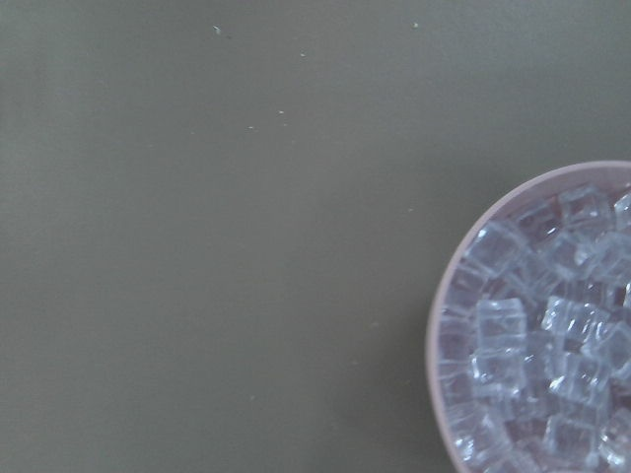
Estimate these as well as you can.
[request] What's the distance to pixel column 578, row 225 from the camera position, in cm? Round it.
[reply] 25
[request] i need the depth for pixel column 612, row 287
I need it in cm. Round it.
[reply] 26
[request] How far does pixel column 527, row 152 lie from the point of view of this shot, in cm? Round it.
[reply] 34
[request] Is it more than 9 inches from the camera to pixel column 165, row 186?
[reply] yes
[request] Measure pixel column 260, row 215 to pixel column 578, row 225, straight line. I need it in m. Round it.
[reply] 0.20
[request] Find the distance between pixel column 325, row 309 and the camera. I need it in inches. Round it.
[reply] 12
